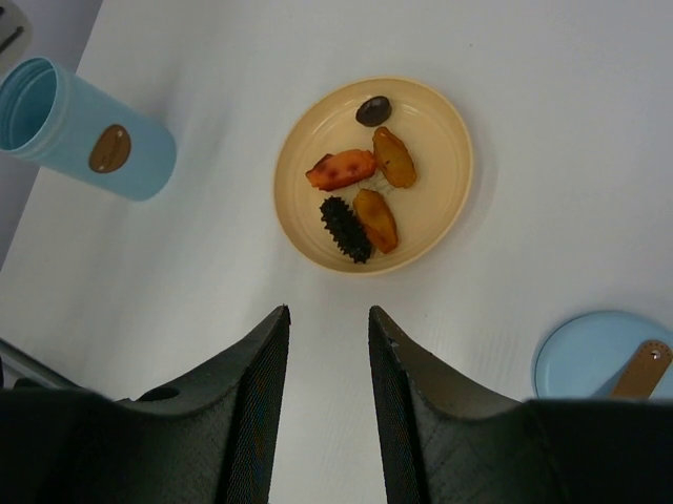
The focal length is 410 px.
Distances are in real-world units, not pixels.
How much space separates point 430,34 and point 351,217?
0.211 m

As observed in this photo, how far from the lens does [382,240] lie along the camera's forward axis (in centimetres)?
37.7

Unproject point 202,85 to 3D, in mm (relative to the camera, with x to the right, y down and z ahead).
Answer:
(-174, -221, 531)

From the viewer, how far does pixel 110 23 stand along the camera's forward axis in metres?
0.633

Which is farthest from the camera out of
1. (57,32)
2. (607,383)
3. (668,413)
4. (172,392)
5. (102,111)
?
(57,32)

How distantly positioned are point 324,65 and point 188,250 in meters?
0.264

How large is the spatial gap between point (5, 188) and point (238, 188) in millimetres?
450

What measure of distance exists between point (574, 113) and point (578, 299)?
0.161 meters

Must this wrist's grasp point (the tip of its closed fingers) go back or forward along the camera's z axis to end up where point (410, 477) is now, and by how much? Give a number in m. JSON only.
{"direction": "back", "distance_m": 0.081}

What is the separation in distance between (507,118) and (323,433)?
337mm

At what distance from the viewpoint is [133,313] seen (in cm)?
50.1

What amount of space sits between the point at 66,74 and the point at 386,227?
34.8 centimetres

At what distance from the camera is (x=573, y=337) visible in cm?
30.7

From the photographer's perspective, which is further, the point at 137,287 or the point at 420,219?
the point at 137,287

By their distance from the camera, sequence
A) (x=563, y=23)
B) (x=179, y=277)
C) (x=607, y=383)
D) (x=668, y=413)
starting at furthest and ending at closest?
(x=179, y=277), (x=563, y=23), (x=607, y=383), (x=668, y=413)

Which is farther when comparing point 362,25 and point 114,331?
point 114,331

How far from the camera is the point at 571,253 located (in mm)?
333

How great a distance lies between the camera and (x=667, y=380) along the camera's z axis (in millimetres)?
276

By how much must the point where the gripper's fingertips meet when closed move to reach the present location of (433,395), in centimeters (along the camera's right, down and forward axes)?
(2.1, 0.5, -7.6)

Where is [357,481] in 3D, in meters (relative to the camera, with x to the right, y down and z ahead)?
(0.018, 0.200, 0.362)

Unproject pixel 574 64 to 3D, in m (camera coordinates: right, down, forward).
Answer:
(0.211, -0.169, 0.360)

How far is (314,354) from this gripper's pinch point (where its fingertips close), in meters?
0.263

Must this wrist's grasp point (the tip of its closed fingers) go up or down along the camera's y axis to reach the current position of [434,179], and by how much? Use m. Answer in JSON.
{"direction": "up", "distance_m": 0.091}

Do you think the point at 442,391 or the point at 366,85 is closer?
the point at 442,391

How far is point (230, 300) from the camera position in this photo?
449 mm

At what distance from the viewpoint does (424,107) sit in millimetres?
396

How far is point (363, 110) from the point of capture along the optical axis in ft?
1.335
